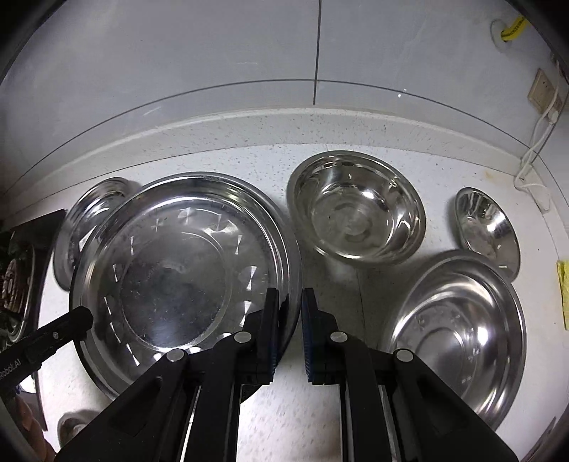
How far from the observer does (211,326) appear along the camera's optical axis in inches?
5.43

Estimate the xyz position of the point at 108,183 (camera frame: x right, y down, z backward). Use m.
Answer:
(-0.251, -0.080, -0.225)

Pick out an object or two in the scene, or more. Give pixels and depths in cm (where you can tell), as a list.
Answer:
- big steel plate [185, 270]: 16.0 cm
- smaller bowl [487, 231]
- deep bowl [356, 208]: 20.4 cm
- wide shallow dish [459, 334]: 14.8 cm

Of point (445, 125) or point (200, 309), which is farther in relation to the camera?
point (445, 125)

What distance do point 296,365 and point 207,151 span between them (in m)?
0.28

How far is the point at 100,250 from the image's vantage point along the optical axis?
5.77 inches

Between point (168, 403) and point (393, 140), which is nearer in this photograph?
point (168, 403)

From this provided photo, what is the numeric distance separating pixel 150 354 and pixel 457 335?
0.27 metres

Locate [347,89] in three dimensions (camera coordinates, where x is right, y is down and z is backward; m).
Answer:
(0.078, -0.192, -0.222)

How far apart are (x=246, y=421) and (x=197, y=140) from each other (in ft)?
1.06

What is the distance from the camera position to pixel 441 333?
14.8 centimetres

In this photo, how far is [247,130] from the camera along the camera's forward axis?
0.26 m

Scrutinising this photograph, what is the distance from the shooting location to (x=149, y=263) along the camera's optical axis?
0.16 metres

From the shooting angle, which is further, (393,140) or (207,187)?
(393,140)

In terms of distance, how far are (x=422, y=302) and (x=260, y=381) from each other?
13.8 centimetres

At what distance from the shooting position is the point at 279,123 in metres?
0.25

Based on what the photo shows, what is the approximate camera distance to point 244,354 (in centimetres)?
7.4

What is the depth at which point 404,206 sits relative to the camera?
0.607 ft
